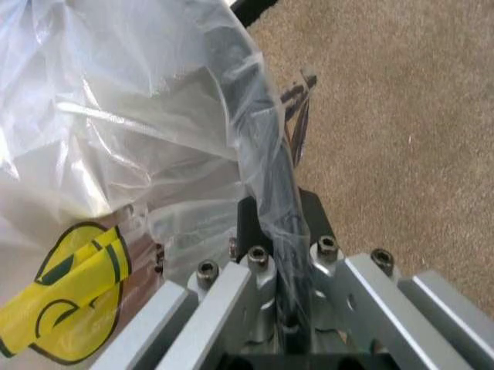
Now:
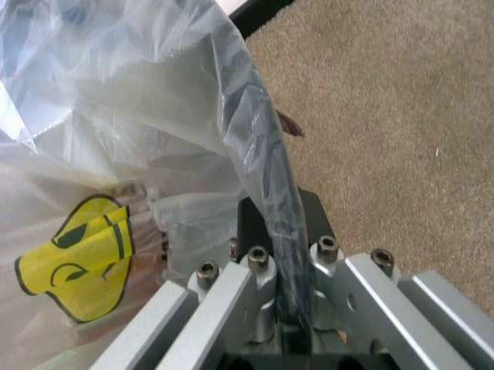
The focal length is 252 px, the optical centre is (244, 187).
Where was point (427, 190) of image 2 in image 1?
[401, 175]
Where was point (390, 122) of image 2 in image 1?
[367, 114]
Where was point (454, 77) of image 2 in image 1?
[424, 68]
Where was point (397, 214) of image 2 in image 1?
[375, 198]
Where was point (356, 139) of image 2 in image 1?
[337, 131]
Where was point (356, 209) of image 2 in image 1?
[339, 196]
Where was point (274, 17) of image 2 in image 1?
[258, 18]
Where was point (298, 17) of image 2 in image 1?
[281, 17]
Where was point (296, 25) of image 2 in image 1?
[279, 25]
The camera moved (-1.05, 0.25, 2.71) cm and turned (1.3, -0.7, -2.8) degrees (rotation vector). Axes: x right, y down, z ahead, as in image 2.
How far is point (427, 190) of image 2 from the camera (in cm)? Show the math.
Match in image 1: (401, 175)
Lens distortion: small
With the camera's turn undone = (401, 175) rotated by (-1.3, 0.7, 2.8) degrees = (405, 188)
Shift in x = 405 − 427 = -22 px
Pixels from centre = 405 − 244 = 161 px
Depth = (focal length × move right − pixels from centre × move ahead) ÷ shift = (252 × (-1.05) − 161 × 2.71) ÷ (-22) = (-264.6 − 436.31) ÷ (-22) = -700.91 ÷ (-22) = 31.9 cm
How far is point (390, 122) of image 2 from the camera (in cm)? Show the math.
Match in image 1: (367, 114)
Lens distortion: small, but non-square pixels can throw off triangulation
Depth ≈ 35.3 cm
